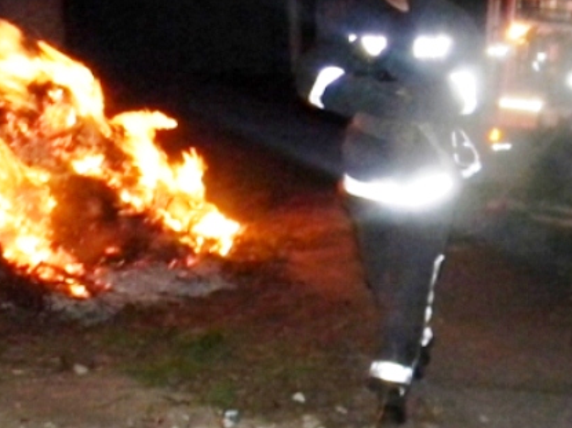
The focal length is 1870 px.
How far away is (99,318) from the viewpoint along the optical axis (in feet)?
29.0

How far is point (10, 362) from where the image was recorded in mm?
7929

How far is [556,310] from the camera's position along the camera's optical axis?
10.0 m

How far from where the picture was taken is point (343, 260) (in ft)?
36.4

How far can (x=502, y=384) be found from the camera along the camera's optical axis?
813cm

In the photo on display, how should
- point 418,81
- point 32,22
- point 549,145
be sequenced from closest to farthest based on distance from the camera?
1. point 418,81
2. point 549,145
3. point 32,22

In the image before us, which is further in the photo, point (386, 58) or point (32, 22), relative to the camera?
point (32, 22)

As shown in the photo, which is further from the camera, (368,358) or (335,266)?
(335,266)

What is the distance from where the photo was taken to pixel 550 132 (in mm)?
14796

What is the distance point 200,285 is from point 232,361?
165cm

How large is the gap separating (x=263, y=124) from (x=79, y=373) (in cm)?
1406

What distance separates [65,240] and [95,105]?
3.14ft

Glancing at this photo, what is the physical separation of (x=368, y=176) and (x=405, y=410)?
96 centimetres

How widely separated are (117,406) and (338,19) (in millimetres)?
1729

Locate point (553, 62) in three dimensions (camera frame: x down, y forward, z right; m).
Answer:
(-1.26, 15.43, 2.21)

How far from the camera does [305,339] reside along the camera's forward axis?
28.7 ft

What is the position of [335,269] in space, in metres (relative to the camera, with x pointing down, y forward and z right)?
(0.32, 10.77, 0.28)

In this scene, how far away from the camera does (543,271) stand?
36.9 ft

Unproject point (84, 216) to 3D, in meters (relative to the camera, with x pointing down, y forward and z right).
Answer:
(0.01, 9.53, -1.01)

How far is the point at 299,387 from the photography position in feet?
25.5

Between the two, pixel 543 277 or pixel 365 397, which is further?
pixel 543 277

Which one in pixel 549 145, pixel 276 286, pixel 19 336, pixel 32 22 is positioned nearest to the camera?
pixel 19 336

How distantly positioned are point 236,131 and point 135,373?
41.8 feet
